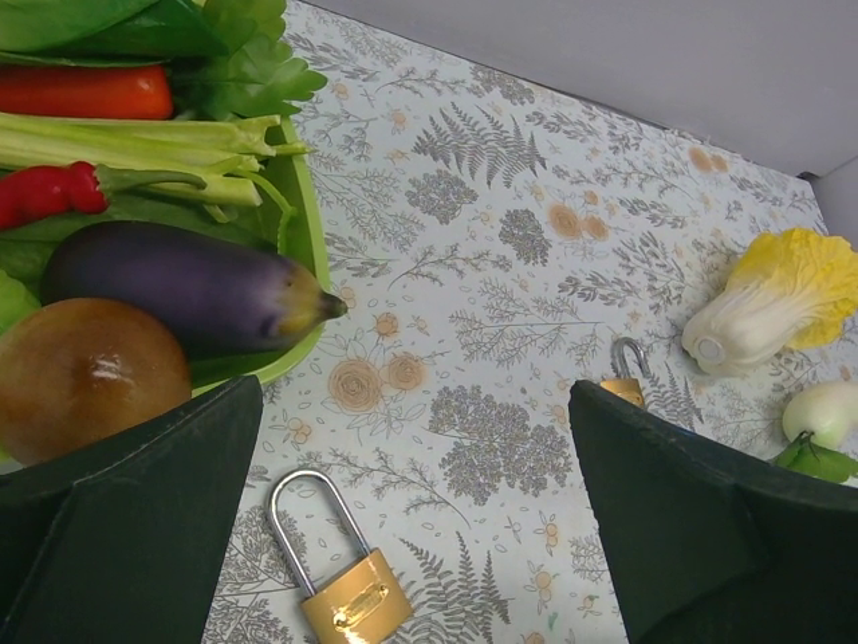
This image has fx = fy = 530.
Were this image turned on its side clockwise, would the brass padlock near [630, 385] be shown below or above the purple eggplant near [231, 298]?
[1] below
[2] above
[1] below
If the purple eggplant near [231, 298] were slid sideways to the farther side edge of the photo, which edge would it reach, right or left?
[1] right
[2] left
[1] right
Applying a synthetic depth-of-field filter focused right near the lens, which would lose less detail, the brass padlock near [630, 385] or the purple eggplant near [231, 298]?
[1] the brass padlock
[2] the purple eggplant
[2] the purple eggplant
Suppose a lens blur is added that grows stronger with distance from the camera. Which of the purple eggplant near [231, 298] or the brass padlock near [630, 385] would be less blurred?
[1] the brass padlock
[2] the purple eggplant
[2] the purple eggplant
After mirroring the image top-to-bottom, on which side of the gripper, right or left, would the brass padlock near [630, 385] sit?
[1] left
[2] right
[2] right
